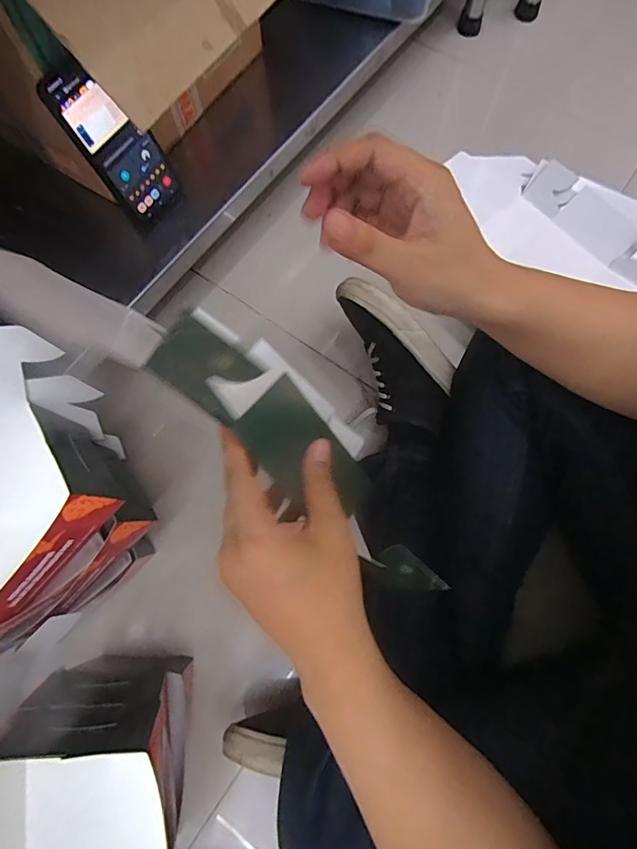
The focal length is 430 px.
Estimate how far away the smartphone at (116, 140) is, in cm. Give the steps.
Opposite edges: (57, 66), (165, 209)
True size across the view ≈ 18.8 cm
Apparent size = √((165 − 57)² + (209 − 66)²) = 179 px
Depth = focal length × true size / apparent size = 430 × 18.8 / 179 = 45.2 cm
